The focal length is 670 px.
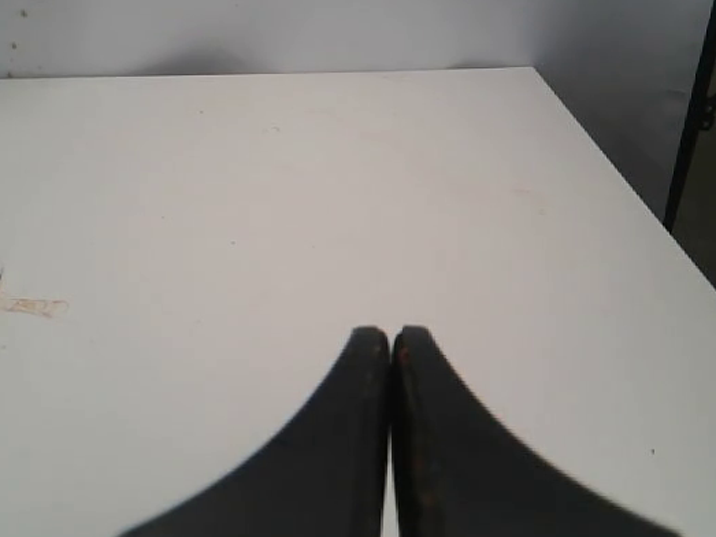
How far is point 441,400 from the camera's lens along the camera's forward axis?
0.089 metres

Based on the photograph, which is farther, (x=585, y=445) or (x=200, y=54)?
(x=200, y=54)

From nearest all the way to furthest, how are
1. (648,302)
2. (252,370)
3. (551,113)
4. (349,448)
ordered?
1. (349,448)
2. (252,370)
3. (648,302)
4. (551,113)

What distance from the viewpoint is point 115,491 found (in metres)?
0.308

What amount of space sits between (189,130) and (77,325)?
242 mm

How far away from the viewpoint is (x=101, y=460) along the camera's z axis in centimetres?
31.9

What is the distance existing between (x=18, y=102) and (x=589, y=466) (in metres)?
0.562

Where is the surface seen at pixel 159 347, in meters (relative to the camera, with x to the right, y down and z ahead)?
(-0.108, 0.042, 0.377)

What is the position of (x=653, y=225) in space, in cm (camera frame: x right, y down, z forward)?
(21.1, -3.1, 47.6)

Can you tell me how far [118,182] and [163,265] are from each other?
11.4 cm

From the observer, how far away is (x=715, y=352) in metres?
0.378

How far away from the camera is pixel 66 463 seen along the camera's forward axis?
1.046ft

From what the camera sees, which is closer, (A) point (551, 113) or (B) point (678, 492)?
(B) point (678, 492)

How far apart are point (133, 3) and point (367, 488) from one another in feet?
2.142

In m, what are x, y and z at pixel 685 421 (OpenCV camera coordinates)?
(0.163, 0.076, 0.340)

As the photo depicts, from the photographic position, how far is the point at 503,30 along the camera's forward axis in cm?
67.3

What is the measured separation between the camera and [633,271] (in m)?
0.433

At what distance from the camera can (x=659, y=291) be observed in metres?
0.419

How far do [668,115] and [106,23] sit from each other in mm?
579

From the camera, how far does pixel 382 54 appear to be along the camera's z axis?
0.679m

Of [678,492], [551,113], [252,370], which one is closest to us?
[678,492]

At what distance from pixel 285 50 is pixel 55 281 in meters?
0.354

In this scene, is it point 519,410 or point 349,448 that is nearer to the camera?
point 349,448
